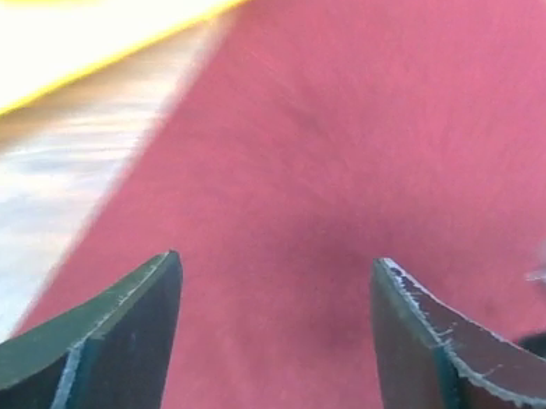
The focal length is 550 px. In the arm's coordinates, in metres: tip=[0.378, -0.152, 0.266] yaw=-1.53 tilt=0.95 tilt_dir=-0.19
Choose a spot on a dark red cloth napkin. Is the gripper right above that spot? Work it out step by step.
Dark red cloth napkin: at (401, 105)
Spot straight below the gripper: (181, 236)
Error right in the image ≈ 0.168 m
Error up in the image ≈ 0.101 m
Image right, in the arm's axes = (cos(yaw), sin(yaw)) = (cos(-1.53), sin(-1.53)) = (0.041, -0.999)
Image up, in the arm's axes = (-sin(yaw), cos(yaw)) = (0.999, 0.041)
Move = error right × image right + error up × image up = 0.168 × (0.041, -0.999) + 0.101 × (0.999, 0.041) = (0.108, -0.164) m
Goal = tip + move = (0.378, -0.152) + (0.108, -0.164) = (0.486, -0.316) m
Length of the move = √(0.108² + (-0.164)²) = 0.196 m
Lined up (within 0.02 m)? 0.196 ≥ 0.02, so no
